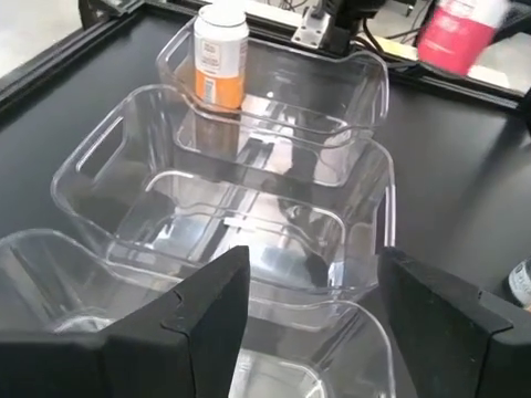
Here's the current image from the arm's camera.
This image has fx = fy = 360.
**Question:** Calculate the tool-frame translation, excluding approach, that aligns the gripper with the pink-red can at 466,21. [inches]
**Answer:** 6.5 in right, 4.1 in up

**Question:** Tell me the along-axis distance from the gripper's tips to the pink-red can at 466,21. [inches]
**Answer:** Around 11.4 in

